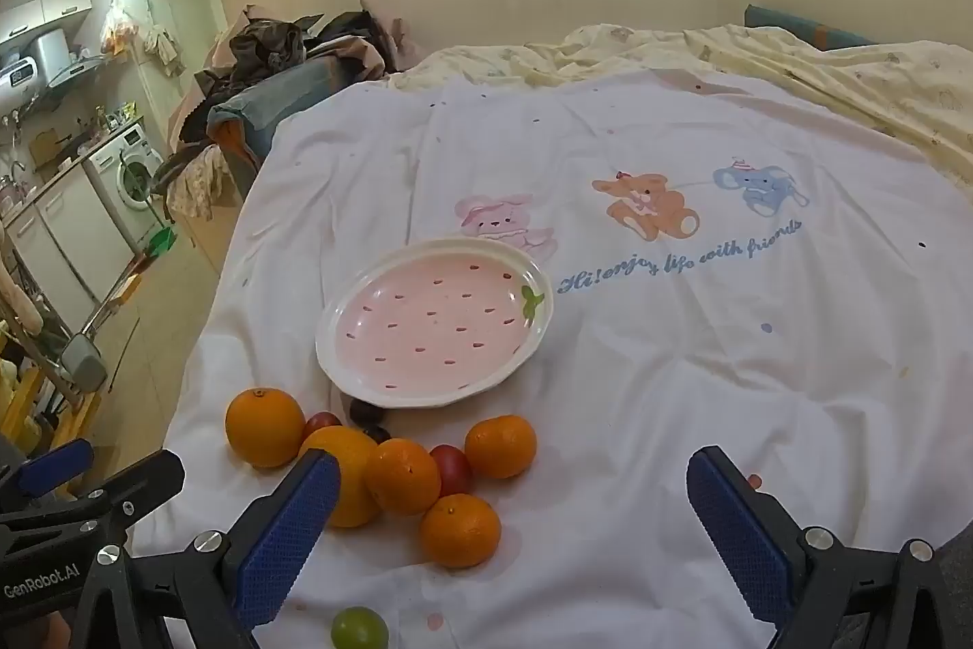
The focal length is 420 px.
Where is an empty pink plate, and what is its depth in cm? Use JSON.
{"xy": [531, 342], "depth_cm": 29.9}
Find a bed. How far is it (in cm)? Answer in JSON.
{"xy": [668, 396], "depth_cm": 27.0}
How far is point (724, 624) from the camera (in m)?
0.16
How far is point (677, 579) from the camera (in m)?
0.18
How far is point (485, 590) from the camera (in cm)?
18.8
